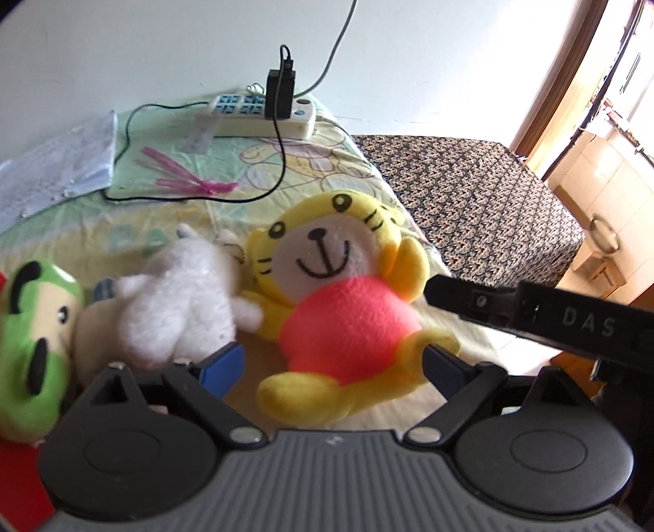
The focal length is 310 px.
the dark patterned bedspread at [482, 197] or point [545, 291] farther away:
dark patterned bedspread at [482, 197]
depth to the pastel cartoon blanket at [327, 164] (cm):
38.3
the white power strip at [258, 113] depth value (cm):
37.8
the yellow tiger plush at [327, 262] camera range (cm):
20.2
distance from the dark patterned bedspread at [482, 197] to the black charger at [283, 93] (cm):
53.0
the black charger at [283, 93] z-depth (cm):
34.2
